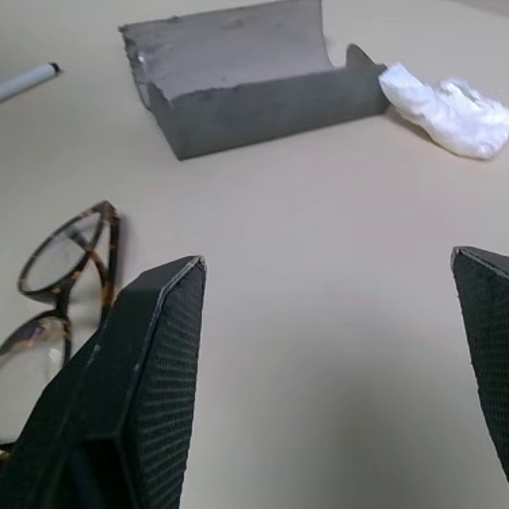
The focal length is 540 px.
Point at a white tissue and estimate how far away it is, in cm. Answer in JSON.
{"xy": [465, 121], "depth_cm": 34.6}
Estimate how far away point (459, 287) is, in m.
0.105
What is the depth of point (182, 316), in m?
0.083
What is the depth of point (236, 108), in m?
0.316
